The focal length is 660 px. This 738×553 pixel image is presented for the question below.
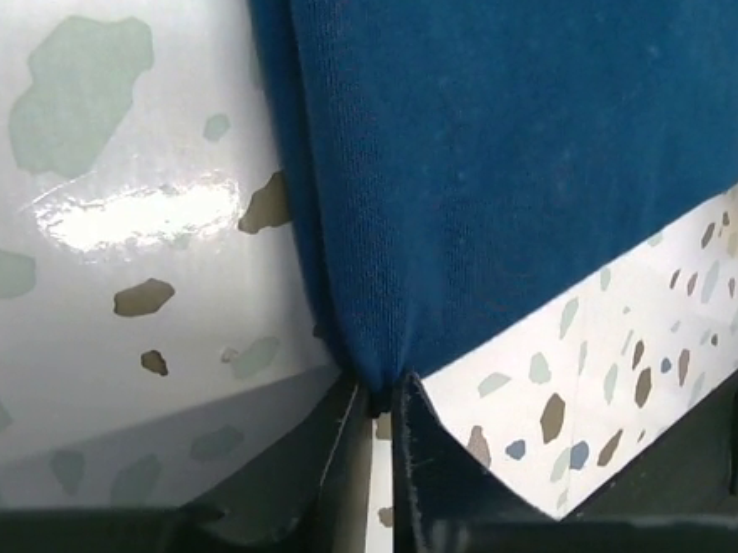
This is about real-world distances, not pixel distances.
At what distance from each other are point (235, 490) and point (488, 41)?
10.9 centimetres

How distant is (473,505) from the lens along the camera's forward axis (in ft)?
0.249

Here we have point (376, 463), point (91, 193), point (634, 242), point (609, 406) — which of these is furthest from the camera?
point (609, 406)

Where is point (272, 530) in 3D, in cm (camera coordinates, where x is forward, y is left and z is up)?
(6.8, 1.0, -2.6)

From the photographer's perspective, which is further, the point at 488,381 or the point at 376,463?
the point at 488,381

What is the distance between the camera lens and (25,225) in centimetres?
10.0

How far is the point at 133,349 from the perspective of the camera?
0.115m

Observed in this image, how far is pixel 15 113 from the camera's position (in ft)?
0.314

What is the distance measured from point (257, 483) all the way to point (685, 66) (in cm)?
18.6

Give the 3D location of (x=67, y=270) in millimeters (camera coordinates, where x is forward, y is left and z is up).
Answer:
(105, 47, 1)

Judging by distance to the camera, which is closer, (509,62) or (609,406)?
(509,62)

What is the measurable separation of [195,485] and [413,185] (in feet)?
0.245

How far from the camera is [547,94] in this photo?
0.162m

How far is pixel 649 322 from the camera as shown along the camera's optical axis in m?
0.259

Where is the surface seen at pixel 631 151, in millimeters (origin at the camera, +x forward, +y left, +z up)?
(191, -79, 38)

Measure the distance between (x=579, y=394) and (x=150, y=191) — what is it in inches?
6.86

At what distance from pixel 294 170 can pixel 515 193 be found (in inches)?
2.43

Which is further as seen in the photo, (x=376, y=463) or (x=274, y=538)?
(x=376, y=463)

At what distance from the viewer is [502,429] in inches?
7.96

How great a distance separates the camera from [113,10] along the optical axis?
0.101 m

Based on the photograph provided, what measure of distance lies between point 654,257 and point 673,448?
117 millimetres

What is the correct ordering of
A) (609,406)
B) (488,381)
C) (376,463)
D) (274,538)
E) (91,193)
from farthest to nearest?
(609,406) > (488,381) > (376,463) > (91,193) > (274,538)

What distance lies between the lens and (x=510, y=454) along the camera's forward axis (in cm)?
20.9
